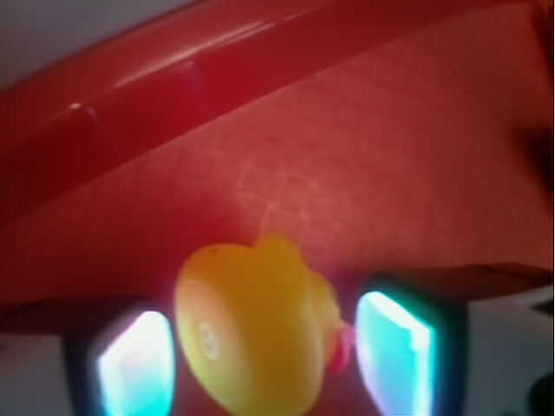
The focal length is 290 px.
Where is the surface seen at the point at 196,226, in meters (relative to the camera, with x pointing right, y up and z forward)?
(-0.016, -0.003, 0.068)

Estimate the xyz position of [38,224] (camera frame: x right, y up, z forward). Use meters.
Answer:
(-0.053, -0.003, 0.064)

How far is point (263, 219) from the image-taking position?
0.228ft

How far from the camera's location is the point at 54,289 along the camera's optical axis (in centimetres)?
6.4

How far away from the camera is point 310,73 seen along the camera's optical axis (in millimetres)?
74

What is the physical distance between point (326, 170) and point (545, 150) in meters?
0.074

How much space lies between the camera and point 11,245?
0.207 feet

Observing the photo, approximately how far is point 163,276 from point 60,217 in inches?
1.10

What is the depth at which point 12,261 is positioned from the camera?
2.48 inches

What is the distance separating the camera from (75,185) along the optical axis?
65 mm

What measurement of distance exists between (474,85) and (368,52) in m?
0.034

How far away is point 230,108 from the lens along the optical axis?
7.0 centimetres

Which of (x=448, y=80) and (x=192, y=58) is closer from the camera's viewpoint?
(x=192, y=58)

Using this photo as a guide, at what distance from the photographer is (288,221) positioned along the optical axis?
0.231 ft

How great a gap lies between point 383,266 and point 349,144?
0.032 meters

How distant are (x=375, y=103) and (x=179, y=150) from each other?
0.171 feet

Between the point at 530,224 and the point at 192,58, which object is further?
the point at 530,224

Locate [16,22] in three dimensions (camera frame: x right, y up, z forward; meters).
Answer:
(-0.065, 0.050, 0.065)

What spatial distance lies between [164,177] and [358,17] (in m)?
0.061

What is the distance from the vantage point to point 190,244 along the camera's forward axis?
6.8 centimetres
